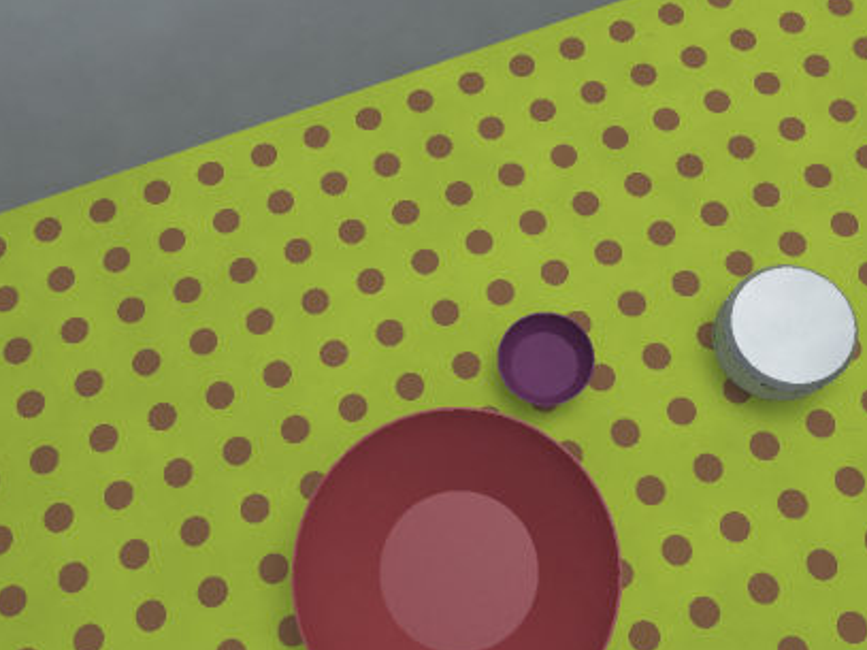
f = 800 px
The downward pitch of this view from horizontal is 71 deg.
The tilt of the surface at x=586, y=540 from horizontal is 46 deg.
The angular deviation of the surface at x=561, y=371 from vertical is 89 deg.
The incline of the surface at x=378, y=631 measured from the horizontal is 42 deg.
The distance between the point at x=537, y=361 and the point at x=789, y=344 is 16cm.
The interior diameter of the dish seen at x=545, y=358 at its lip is 6cm.
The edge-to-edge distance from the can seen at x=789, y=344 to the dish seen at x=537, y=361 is 8cm.
